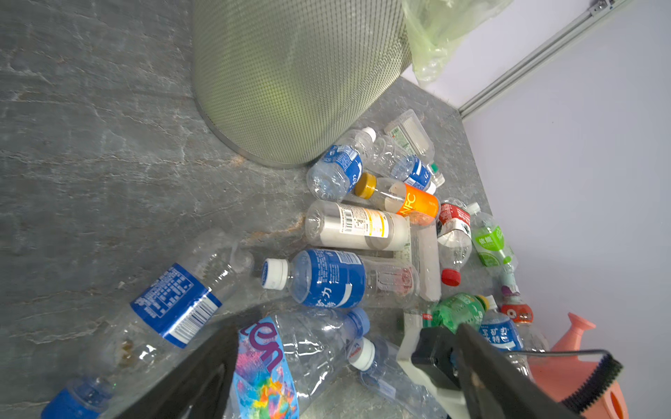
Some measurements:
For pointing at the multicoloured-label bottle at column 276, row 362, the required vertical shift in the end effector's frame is down.
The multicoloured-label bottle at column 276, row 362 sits 16 cm from the gripper's fingertips.
